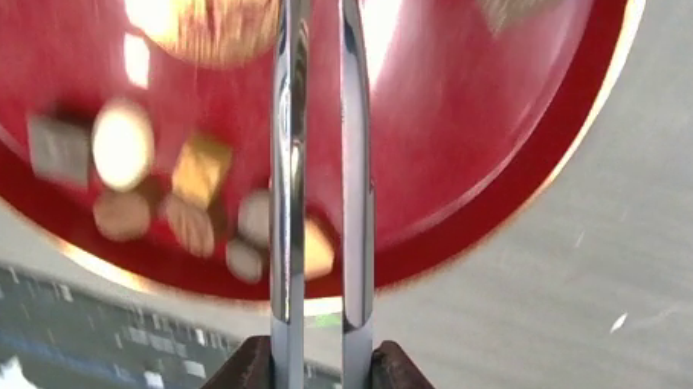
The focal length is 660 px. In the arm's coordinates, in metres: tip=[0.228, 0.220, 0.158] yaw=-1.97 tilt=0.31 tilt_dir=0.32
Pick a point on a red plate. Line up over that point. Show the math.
Red plate: at (67, 9)
Going straight down, the gripper lands at: (399, 96)
Offset right in the image: about -0.138 m
Offset up in the image: about 0.026 m
Image right, in the arm's axes = (cos(yaw), sin(yaw)) = (cos(-1.97), sin(-1.97)) = (-0.389, -0.921)
Image up, in the arm's axes = (-sin(yaw), cos(yaw)) = (0.921, -0.389)
Move = offset right * image right + offset up * image up = -0.138 * (-0.389, -0.921) + 0.026 * (0.921, -0.389) = (0.078, 0.117) m
Goal = tip + move = (0.228, 0.220) + (0.078, 0.117) = (0.306, 0.337) m
Distance to move = sqrt(0.078^2 + 0.117^2) = 0.141 m
Already lined up (within 0.02 m)? 0.141 >= 0.02, so no
